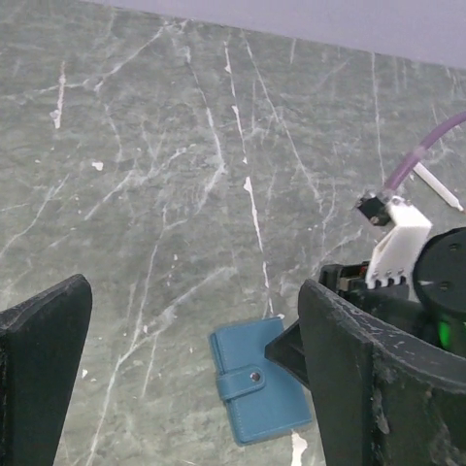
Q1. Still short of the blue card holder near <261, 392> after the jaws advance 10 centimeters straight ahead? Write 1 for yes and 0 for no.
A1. 0

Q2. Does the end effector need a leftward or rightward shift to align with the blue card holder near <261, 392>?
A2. right

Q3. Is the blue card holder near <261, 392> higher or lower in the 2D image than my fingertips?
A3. lower

